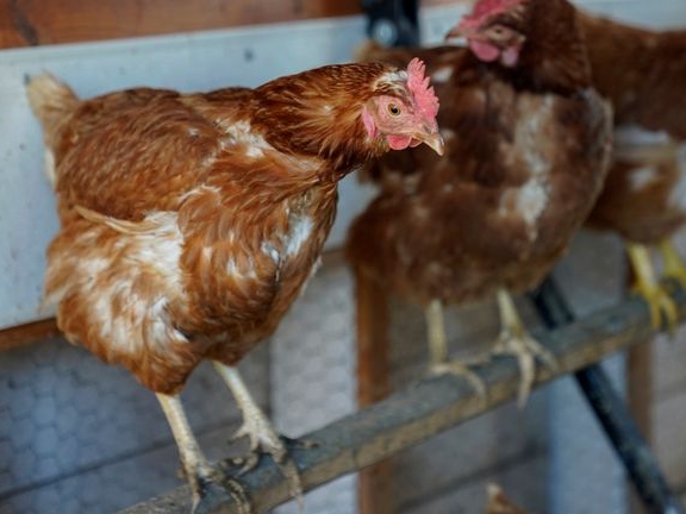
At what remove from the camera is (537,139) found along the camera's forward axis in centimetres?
200

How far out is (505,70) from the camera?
1.97 metres

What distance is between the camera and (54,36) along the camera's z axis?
1.84m

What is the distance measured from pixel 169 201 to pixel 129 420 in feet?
2.53

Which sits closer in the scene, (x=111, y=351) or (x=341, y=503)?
(x=111, y=351)

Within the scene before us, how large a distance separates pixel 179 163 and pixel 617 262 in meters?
1.98

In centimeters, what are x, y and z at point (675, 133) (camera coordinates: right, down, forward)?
(74, -27, 243)

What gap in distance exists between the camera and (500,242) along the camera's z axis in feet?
6.73

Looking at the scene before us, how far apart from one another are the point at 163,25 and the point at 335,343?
88 centimetres

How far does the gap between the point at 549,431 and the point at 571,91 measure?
145 centimetres

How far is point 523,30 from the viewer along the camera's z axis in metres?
1.93

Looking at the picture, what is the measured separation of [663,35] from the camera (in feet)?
8.21

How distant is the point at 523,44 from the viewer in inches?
76.5

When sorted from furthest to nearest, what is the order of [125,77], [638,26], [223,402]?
[638,26] → [223,402] → [125,77]

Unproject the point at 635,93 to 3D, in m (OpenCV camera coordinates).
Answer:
(0.65, -0.36, 2.44)

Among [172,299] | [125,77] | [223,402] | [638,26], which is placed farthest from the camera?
[638,26]

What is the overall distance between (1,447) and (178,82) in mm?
731

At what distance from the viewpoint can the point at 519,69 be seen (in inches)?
77.5

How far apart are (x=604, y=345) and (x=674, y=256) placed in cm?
55

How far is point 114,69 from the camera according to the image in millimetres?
1945

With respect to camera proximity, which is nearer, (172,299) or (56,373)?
(172,299)

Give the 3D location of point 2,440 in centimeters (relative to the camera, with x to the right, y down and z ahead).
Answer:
(-60, 33, 197)
